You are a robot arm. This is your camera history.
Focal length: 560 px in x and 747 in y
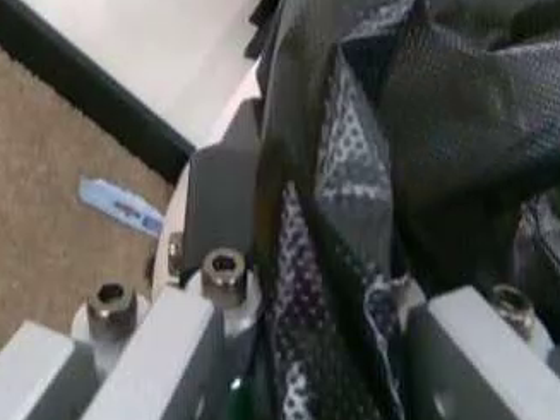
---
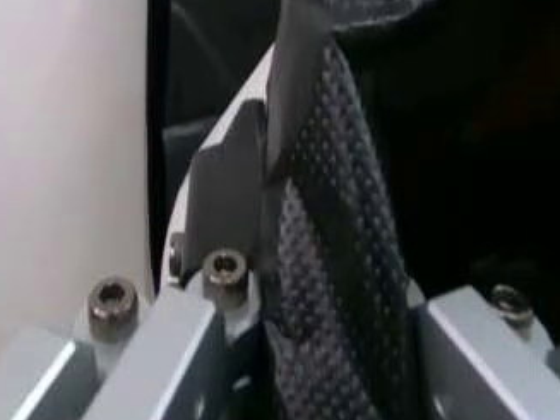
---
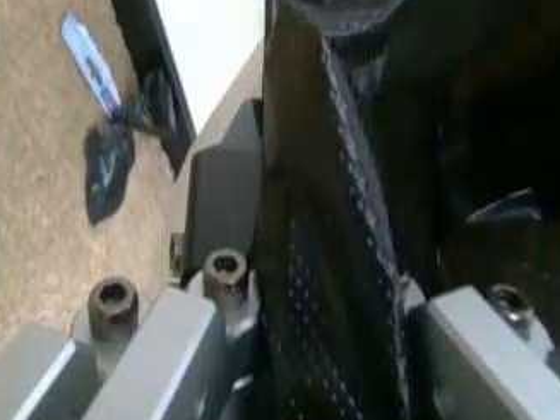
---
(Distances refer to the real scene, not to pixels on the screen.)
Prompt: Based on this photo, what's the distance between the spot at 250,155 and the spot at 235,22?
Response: about 398 mm

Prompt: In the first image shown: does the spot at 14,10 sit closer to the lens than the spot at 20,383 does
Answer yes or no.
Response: no

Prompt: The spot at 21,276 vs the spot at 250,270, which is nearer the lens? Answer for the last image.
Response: the spot at 250,270

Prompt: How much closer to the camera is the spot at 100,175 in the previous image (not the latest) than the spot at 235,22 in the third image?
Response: 93 mm

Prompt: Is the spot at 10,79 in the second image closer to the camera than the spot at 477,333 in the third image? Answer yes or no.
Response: no

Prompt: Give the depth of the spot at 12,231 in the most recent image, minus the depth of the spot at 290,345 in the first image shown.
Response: 373 mm

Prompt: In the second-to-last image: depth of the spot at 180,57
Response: about 365 mm

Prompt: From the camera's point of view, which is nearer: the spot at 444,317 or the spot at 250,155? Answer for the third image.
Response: the spot at 444,317

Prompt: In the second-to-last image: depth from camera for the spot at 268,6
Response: about 405 mm

